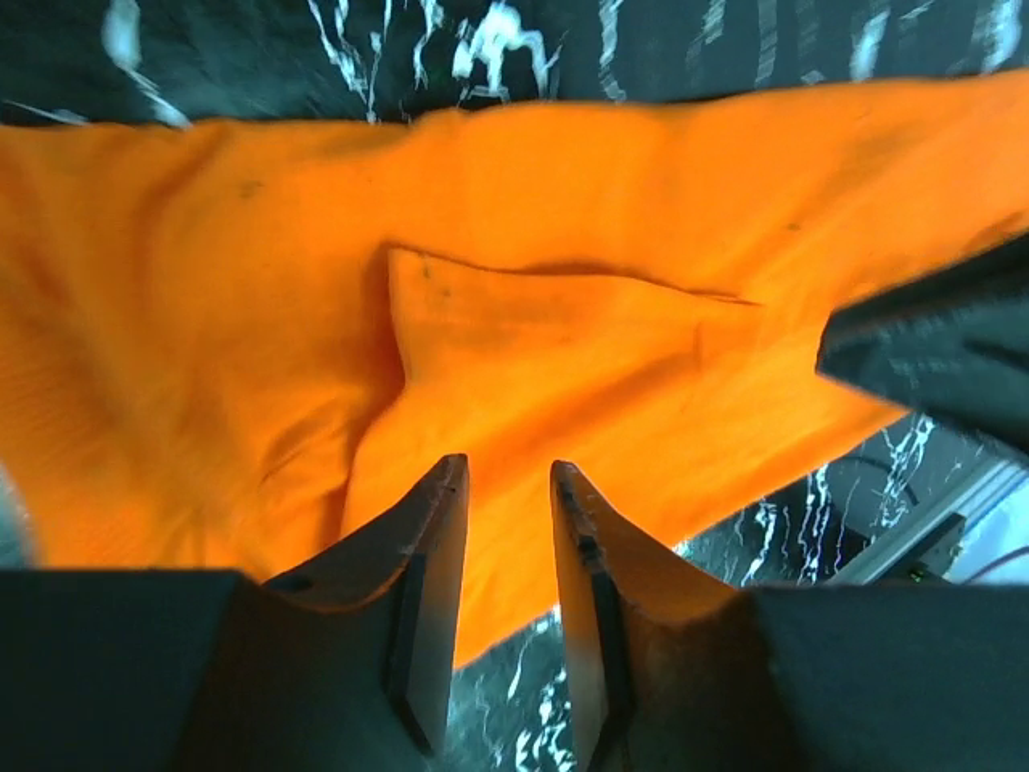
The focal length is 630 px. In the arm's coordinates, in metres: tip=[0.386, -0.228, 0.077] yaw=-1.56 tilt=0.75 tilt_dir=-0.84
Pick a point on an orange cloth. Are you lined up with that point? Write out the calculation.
Orange cloth: pixel (259, 320)
Spot straight below the gripper: (424, 410)
Error right in the image ≈ -0.040 m
Error up in the image ≈ 0.031 m
Image right, in the arm's axes = (cos(yaw), sin(yaw)) = (cos(-1.56), sin(-1.56)) = (0.011, -1.000)
Image up, in the arm's axes = (-sin(yaw), cos(yaw)) = (1.000, 0.011)
Move = error right × image right + error up × image up = -0.040 × (0.011, -1.000) + 0.031 × (1.000, 0.011) = (0.031, 0.040) m
Goal = tip + move = (0.386, -0.228) + (0.031, 0.040) = (0.417, -0.188) m
Distance to move = √(0.031² + 0.040²) = 0.051 m
Lined up (within 0.02 m)? 0.051 ≥ 0.02, so no
